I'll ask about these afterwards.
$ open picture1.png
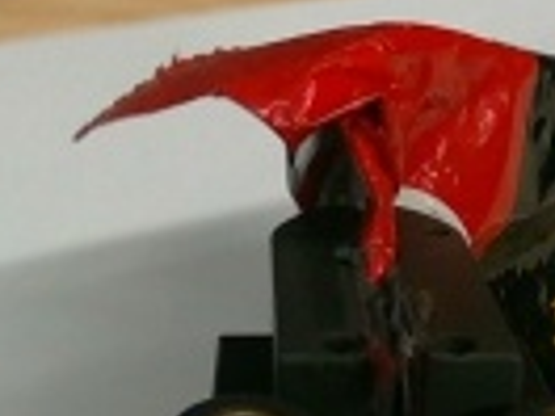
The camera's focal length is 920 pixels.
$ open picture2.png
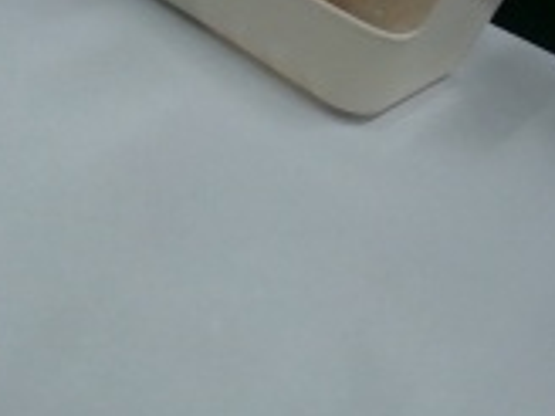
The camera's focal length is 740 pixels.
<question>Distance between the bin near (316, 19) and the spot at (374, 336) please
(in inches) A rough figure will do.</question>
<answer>Around 6 inches, point to point.</answer>
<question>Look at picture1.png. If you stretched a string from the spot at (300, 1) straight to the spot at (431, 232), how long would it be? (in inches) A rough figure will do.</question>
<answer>I'd say 8 inches.</answer>
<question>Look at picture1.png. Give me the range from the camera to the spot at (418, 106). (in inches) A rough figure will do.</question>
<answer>I'd say 5 inches.</answer>
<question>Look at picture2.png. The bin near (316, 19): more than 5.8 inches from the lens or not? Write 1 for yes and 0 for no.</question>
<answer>1</answer>
